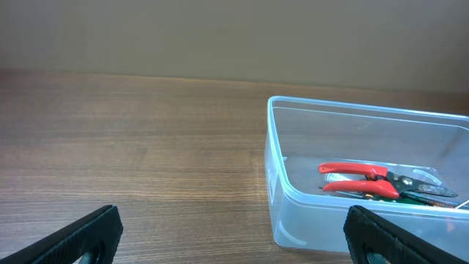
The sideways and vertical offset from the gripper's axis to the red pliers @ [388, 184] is 0.20 m right and 0.13 m down.
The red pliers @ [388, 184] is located 0.30 m from the end effector's fingertips.
